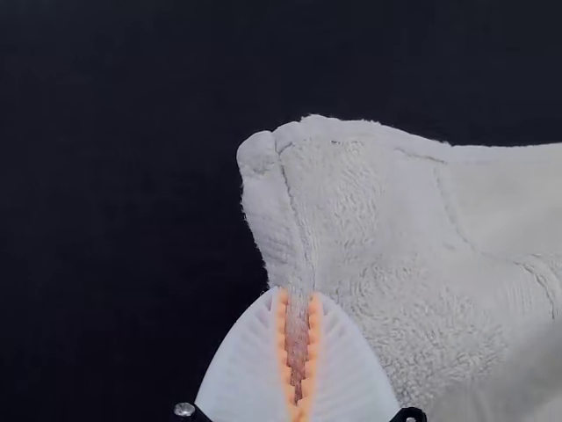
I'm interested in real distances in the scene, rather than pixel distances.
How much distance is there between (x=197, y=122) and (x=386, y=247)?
105 millimetres

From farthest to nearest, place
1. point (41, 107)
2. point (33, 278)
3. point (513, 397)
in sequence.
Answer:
point (41, 107) → point (33, 278) → point (513, 397)

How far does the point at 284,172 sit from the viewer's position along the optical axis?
152 mm

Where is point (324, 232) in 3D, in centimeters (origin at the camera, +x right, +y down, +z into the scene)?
(0.6, 0.4, 14.7)

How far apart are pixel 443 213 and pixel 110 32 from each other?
0.191m

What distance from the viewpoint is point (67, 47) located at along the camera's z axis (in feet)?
0.706

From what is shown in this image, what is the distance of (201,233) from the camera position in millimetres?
185

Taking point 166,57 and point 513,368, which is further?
point 166,57

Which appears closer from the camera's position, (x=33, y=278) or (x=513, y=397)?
(x=513, y=397)

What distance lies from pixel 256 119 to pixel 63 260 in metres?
0.104

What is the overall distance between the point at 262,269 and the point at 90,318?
70mm

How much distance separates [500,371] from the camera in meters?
0.138

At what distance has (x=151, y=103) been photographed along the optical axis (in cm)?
20.7

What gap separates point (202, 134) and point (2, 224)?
0.101 m

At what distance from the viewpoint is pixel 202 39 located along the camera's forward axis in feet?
0.748

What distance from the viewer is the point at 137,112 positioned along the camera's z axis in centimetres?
20.4

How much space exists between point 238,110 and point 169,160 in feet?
0.130

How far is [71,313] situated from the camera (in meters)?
0.163

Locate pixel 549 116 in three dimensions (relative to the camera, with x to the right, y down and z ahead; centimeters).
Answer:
(14.6, -6.1, 24.7)

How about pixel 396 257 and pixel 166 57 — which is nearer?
pixel 396 257

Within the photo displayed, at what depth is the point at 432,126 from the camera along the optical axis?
22.6 centimetres

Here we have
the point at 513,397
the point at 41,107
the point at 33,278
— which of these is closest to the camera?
the point at 513,397

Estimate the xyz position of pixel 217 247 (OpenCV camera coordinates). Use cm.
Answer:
(-3.3, 1.1, 18.4)
